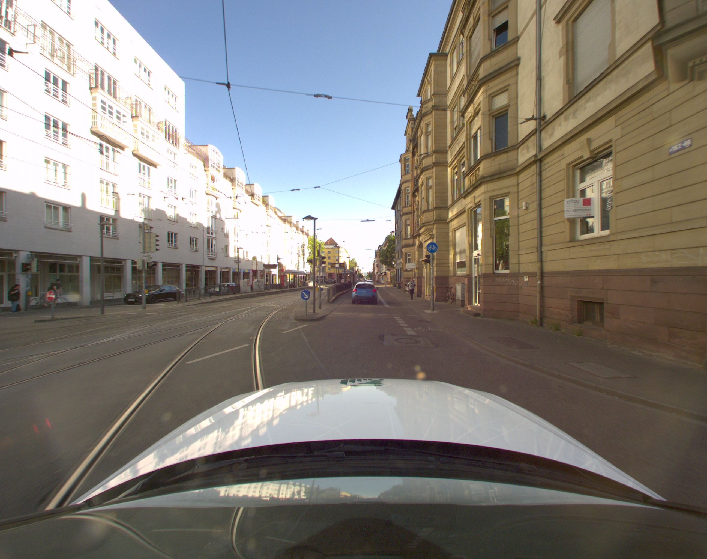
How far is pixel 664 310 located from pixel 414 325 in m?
5.28

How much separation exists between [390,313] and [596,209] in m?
7.60

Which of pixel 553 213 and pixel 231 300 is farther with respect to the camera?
pixel 231 300

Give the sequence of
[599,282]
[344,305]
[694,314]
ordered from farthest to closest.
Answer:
[344,305] → [599,282] → [694,314]

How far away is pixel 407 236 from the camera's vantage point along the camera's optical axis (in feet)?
106

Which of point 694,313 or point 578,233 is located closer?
point 694,313

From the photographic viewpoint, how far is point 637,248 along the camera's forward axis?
5641 mm

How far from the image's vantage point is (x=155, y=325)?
27.1 ft

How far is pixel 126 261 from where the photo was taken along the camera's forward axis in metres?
22.0

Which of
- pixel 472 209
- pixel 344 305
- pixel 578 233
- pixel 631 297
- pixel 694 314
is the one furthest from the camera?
pixel 344 305

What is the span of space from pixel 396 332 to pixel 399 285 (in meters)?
34.6

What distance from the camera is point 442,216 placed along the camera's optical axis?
18233 mm

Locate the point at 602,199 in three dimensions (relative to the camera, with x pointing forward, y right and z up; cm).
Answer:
(679, 627, 198)

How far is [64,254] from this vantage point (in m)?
17.4

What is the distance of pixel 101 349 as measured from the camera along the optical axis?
522 cm

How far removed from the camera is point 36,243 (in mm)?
15917

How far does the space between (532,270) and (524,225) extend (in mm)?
1717

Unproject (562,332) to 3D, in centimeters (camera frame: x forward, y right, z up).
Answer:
(656, 506, -133)

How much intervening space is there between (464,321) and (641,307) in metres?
4.02

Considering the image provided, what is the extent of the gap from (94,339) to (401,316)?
30.4 feet

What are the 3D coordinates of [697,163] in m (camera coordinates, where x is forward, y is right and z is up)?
(4.60, 5.89, 1.96)

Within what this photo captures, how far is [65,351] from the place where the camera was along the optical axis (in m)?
5.09

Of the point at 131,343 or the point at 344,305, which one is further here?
the point at 344,305
